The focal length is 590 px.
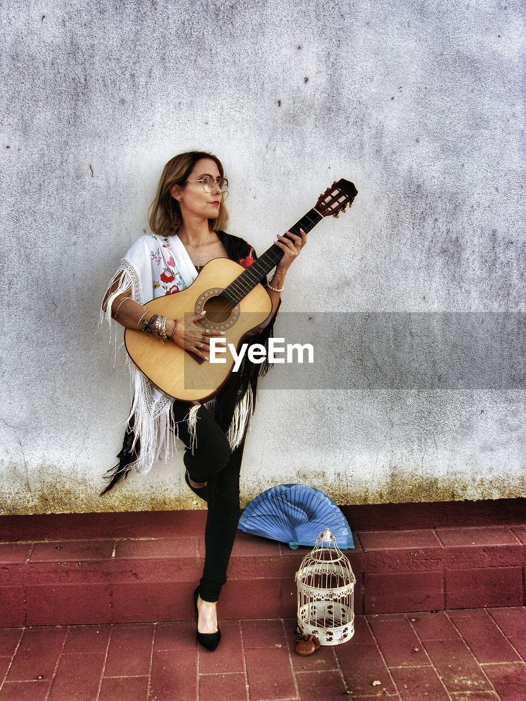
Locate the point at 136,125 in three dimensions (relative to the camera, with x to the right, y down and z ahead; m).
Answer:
(-0.61, -1.10, 2.88)

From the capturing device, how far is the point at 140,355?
2.50m

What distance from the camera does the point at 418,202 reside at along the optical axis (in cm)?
310

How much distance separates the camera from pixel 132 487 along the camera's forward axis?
312cm

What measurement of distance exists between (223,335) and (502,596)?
1982 mm

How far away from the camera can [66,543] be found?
9.64ft

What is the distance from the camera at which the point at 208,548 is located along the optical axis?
2703 millimetres

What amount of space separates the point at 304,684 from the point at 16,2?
10.9 ft

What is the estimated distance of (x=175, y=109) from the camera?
2895 mm

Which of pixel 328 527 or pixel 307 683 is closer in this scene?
pixel 307 683

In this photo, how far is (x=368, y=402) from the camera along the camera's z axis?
127 inches

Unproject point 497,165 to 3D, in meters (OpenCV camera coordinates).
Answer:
(1.24, -0.98, 3.13)

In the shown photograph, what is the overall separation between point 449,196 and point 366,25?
0.95 meters

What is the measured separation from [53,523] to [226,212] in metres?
1.81

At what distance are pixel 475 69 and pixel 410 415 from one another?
184cm

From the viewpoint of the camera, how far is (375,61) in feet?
9.75

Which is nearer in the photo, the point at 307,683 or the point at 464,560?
the point at 307,683

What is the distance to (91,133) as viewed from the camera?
2.86 meters

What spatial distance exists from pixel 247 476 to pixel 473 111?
7.38ft

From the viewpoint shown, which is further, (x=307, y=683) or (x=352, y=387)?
(x=352, y=387)

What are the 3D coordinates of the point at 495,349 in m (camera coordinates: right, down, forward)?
(1.28, 0.00, 3.27)
